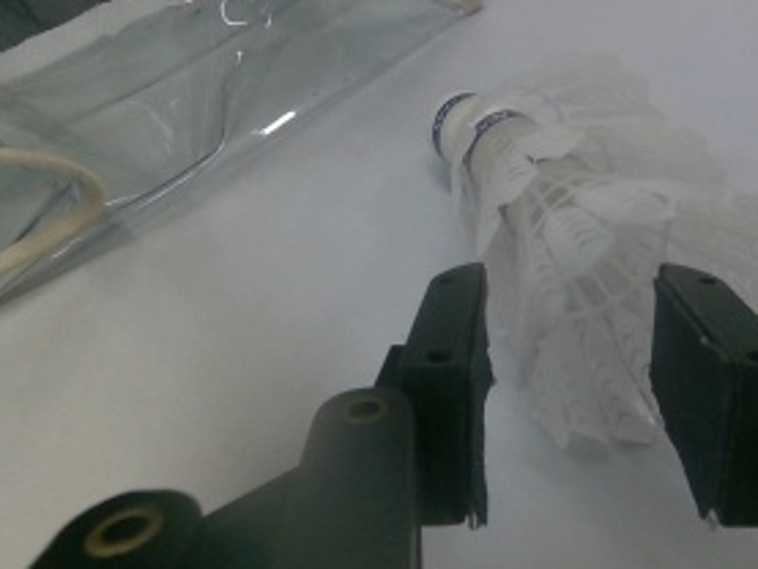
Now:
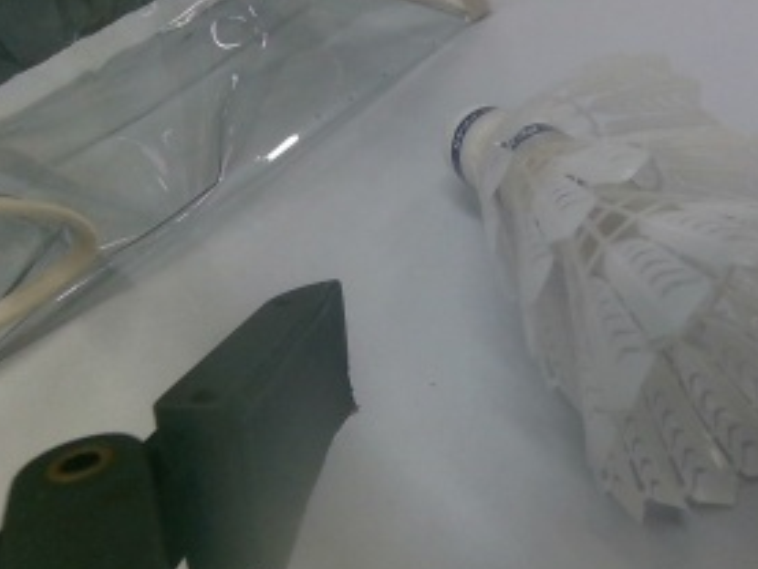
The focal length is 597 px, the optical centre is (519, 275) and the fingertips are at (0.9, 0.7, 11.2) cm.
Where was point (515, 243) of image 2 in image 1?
[479, 213]
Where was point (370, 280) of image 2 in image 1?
[352, 243]
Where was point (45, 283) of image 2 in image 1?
[53, 232]
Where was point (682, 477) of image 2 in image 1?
[608, 418]
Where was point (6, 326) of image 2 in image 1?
[16, 270]
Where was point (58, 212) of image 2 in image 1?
[71, 167]
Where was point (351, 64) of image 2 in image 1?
[350, 48]
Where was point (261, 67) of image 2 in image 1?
[265, 45]
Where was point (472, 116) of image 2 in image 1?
[452, 100]
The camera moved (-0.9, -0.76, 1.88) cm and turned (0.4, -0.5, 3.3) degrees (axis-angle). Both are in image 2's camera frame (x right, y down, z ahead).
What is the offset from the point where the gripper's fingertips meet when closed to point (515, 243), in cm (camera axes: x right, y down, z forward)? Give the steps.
In image 1: (479, 213)
Lens distortion: small
With the camera's turn undone = (479, 213) rotated by (-0.4, 0.5, -3.3) degrees = (481, 219)
Shift in x = 481 - 515 = -34 px
Pixels from centre = 481 - 519 = -38 px
Depth = (focal length · move right - pixels from centre · move ahead) / shift = (597 · (-0.9) - (-38) · 1.88) / (-34) = (-537.3 - (-71.44)) / (-34) = -465.86 / (-34) = 13.7 cm
Right of the camera = (x - centre x) · depth / focal length = (515 - 519) · 13.7 / 597 = -0.1 cm
Down from the camera = (y - centre y) · depth / focal length = (243 - 275) · 13.7 / 597 = -0.7 cm
Offset = (right, down, depth) - fingertips = (-0.1, -0.7, 13.7) - (0.9, 0.7, 11.2) = (-1.0, -1.4, 2.5) cm
Would closing now pinch that exact spot? no
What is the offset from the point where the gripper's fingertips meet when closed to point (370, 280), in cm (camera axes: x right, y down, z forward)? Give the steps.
In image 1: (352, 243)
Lens distortion: small
With the camera's turn undone = (352, 243) rotated by (-0.4, 0.5, -3.3) degrees = (356, 257)
Shift in y = 257 - 280 = -23 px
Pixels from centre = 257 - 275 = -18 px
Depth = (focal length · move down - pixels from centre · move ahead) / shift = (597 · (-0.76) - (-18) · 1.88) / (-23) = (-453.72 - (-33.84)) / (-23) = -419.88 / (-23) = 18.3 cm
Right of the camera = (x - centre x) · depth / focal length = (370 - 519) · 18.3 / 597 = -4.6 cm
Down from the camera = (y - centre y) · depth / focal length = (280 - 275) · 18.3 / 597 = 0.2 cm
Offset = (right, down, depth) - fingertips = (-4.6, 0.2, 18.3) - (0.9, 0.7, 11.2) = (-5.5, -0.5, 7.1) cm
Would closing now pinch that exact spot? no
